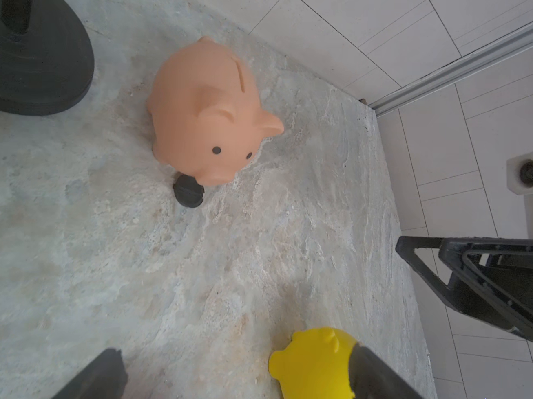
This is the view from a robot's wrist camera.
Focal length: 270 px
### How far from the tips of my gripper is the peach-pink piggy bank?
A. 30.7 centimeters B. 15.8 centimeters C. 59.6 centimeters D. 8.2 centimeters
B

